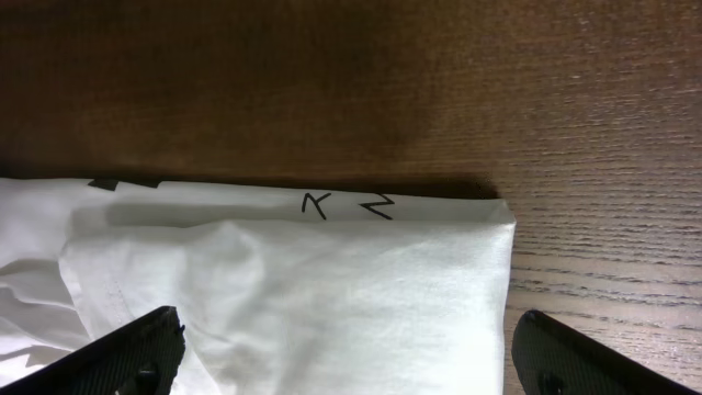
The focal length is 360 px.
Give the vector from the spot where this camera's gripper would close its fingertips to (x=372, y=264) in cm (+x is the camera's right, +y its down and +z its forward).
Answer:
(1.0, -0.7, 4.8)

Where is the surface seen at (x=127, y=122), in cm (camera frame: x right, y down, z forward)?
(-11.8, -4.0, 18.9)

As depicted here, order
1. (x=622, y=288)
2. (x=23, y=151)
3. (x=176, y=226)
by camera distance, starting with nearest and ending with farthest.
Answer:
(x=622, y=288)
(x=176, y=226)
(x=23, y=151)

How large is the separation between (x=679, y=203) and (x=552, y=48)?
7.5 centimetres

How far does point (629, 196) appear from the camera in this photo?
135 millimetres

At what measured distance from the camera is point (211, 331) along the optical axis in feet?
0.578

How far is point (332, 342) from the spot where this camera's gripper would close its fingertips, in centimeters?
6.7

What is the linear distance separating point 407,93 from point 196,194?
11.5 cm

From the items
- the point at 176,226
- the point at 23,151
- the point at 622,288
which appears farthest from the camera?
the point at 23,151

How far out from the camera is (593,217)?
0.140 m

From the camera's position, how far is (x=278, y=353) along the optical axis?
0.167 m

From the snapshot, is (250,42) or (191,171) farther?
(191,171)

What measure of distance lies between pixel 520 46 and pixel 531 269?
0.091 metres

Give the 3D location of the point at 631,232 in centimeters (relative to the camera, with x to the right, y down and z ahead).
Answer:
(11.1, 1.4, 13.8)

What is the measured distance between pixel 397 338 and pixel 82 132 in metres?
0.203

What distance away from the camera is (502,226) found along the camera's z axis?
0.132 m

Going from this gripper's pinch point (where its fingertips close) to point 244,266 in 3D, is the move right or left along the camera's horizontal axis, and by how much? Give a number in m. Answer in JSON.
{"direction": "left", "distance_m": 0.047}

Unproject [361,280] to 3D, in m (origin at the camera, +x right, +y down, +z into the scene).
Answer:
(0.006, 0.034, 0.145)

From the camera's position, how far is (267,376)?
17.1cm

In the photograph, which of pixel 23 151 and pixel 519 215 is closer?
pixel 519 215

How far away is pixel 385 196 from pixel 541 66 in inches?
3.04

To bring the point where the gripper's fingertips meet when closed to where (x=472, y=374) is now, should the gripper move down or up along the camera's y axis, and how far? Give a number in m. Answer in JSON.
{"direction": "down", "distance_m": 0.039}

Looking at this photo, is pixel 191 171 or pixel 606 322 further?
pixel 191 171

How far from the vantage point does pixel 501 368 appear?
0.491ft

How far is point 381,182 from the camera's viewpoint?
16.0cm

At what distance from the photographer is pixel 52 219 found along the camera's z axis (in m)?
0.205

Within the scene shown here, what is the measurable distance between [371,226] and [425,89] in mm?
60
